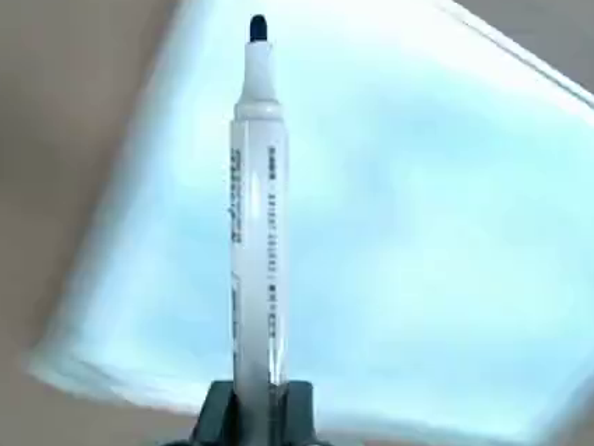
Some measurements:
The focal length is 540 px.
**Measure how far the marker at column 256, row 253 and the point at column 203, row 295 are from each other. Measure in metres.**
0.208 m

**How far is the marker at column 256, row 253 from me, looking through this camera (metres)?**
0.138 m

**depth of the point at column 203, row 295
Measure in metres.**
0.337 m

